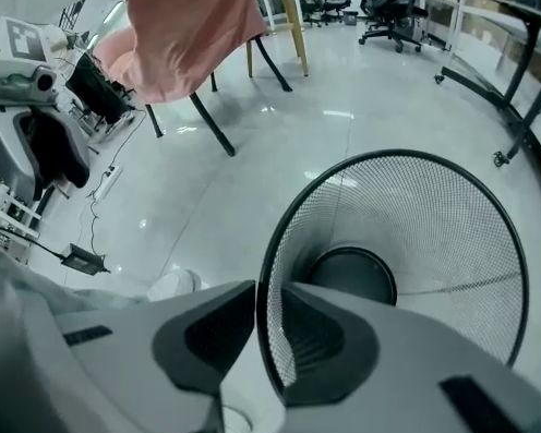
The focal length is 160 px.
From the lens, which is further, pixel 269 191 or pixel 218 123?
pixel 218 123

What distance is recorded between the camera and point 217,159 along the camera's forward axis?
1.909 ft

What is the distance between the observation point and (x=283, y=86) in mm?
706

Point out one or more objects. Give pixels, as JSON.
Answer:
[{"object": "wastebasket", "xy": [419, 232]}]

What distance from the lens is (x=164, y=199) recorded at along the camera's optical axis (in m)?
0.559

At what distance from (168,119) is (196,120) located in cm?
33.4

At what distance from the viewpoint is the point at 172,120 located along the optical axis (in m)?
0.870

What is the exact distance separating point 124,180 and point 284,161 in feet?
2.813

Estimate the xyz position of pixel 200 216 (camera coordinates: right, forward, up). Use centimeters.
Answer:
(-21.6, 48.4, -0.1)

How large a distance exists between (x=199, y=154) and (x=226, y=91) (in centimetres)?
61.2

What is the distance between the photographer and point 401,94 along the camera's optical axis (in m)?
0.551

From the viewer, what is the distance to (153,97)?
0.479 m

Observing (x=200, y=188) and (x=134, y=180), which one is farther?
(x=134, y=180)

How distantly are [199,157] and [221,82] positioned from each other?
85.7cm

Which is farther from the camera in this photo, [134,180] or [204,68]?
[134,180]

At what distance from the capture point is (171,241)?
468 millimetres

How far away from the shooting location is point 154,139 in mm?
822

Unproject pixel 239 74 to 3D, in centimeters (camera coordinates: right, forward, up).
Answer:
(-23.7, 99.7, 108.2)
